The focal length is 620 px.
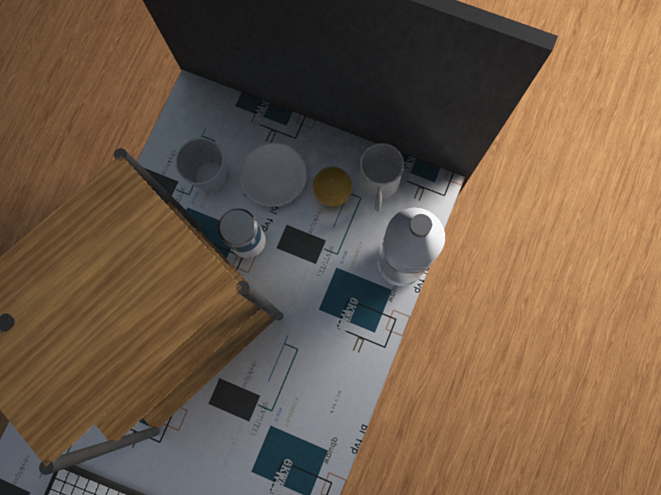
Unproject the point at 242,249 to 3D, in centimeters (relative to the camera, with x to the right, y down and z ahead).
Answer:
(-15.3, 0.4, 106.9)

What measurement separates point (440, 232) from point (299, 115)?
44.5cm

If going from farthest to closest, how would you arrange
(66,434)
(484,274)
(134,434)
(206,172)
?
(484,274)
(206,172)
(134,434)
(66,434)

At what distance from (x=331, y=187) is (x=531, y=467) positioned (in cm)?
118.9

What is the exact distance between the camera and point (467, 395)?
1858 millimetres

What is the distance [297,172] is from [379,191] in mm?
177

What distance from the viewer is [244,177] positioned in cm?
116.5

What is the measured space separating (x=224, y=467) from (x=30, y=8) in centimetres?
183.0

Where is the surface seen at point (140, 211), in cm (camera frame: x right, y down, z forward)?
(-23.1, -4.4, 75.2)

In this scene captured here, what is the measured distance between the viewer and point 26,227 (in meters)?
1.99

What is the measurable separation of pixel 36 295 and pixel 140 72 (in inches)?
60.21

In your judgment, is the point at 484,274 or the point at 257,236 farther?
the point at 484,274

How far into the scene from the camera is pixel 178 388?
43.51 inches

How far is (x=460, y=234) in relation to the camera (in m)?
1.95

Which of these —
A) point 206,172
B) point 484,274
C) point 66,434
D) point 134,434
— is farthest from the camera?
point 484,274

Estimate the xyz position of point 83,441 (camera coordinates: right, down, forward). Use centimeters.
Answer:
(-43.9, 34.5, 109.6)

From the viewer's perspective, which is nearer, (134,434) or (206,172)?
(134,434)

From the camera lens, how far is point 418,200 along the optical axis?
116.6 cm

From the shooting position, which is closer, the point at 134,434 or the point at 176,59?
the point at 134,434

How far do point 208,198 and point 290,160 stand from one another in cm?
17.1

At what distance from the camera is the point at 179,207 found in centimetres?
101.2

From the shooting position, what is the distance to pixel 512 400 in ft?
6.08

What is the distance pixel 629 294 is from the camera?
6.248ft
